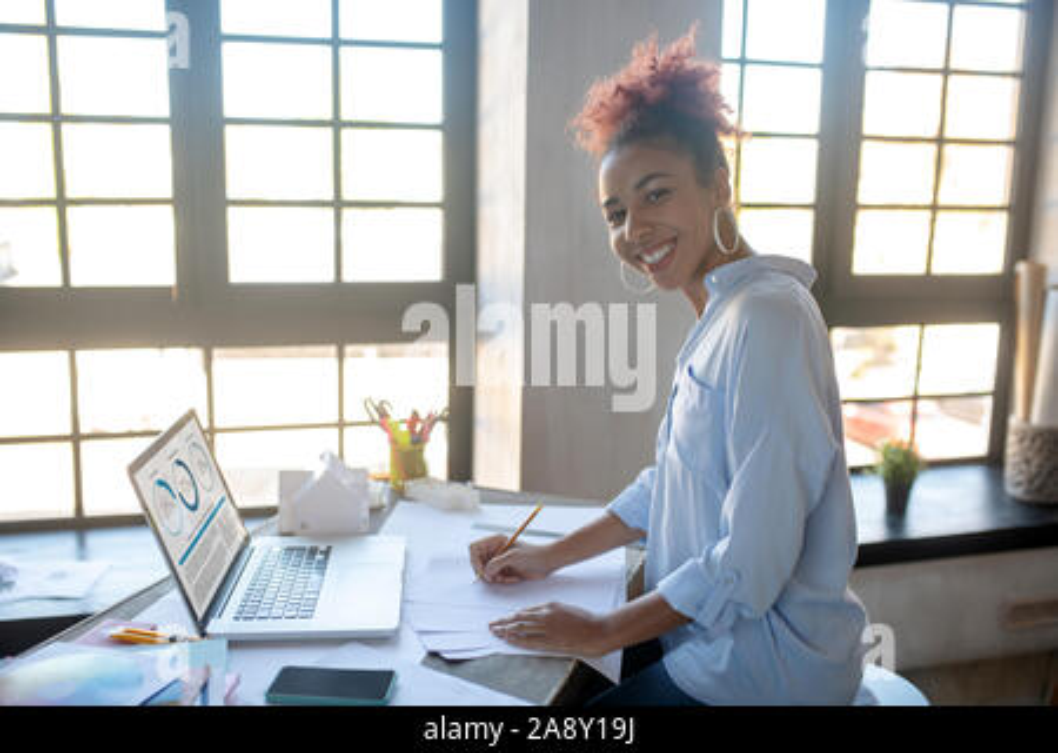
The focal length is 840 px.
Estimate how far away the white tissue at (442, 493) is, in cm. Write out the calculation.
Edge pixels: (404, 490), (480, 500)
Actual span parallel to the image plane ≈ 15.4 cm
Span in pixels = √((480 - 404)² + (500 - 490)²) = 77 px
Distance = focal length · actual span / span in pixels = 840 · 15.4 / 77 = 168.0 cm
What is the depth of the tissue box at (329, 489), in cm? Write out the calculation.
Edge pixels: (278, 493), (370, 493)
Actual span parallel to the image plane ≈ 16.4 cm
Span in pixels = 370 - 278 = 92 px
Distance = focal length · actual span / span in pixels = 840 · 16.4 / 92 = 149.7 cm
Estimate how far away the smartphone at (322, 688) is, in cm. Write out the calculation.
Edge pixels: (268, 685), (394, 688)
Actual span parallel to the image plane ≈ 14.6 cm
Span in pixels = √((394 - 268)² + (688 - 685)²) = 126 px
Distance = focal length · actual span / span in pixels = 840 · 14.6 / 126 = 97.3 cm
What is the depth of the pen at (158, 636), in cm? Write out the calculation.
Edge pixels: (108, 636), (197, 636)
Actual span parallel to the image plane ≈ 11.5 cm
Span in pixels = 197 - 108 = 89 px
Distance = focal length · actual span / span in pixels = 840 · 11.5 / 89 = 108.5 cm
